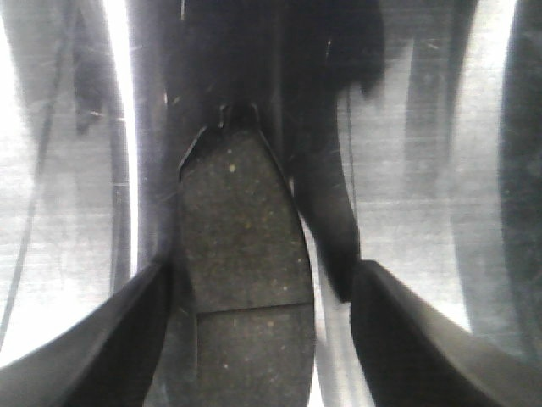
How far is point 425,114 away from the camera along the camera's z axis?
0.426ft

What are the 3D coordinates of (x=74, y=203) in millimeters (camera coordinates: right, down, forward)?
(-56, 6, 128)

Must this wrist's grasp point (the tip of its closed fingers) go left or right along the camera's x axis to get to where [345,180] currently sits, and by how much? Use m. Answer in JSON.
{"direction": "right", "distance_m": 0.027}

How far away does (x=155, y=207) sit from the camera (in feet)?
0.424

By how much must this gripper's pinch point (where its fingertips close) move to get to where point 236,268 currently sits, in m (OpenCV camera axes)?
(-0.007, -0.006, 0.001)

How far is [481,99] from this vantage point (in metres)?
0.131

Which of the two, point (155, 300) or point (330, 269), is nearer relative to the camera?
point (155, 300)

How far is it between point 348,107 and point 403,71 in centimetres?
1.9

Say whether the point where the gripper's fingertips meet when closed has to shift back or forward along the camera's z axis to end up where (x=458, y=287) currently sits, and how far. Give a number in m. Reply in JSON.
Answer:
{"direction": "forward", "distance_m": 0.020}

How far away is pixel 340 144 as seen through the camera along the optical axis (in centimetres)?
12.8

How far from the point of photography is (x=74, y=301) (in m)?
0.133

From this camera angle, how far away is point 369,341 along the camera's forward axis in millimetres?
106

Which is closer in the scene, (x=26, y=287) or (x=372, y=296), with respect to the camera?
(x=372, y=296)

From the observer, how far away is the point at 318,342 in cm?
13.7

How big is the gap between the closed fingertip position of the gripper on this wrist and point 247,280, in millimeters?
5

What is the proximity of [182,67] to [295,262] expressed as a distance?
6.6cm

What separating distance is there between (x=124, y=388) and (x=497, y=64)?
134 millimetres

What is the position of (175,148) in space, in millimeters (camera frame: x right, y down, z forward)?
(-26, -11, 126)

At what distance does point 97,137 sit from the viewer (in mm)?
124

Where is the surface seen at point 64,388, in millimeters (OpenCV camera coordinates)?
(-29, 30, 61)

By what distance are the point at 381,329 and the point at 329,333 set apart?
1.70 inches

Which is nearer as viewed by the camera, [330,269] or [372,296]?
[372,296]

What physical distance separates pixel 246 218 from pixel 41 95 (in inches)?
2.71

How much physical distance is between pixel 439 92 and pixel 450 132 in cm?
1.3

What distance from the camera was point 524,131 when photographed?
13.3cm
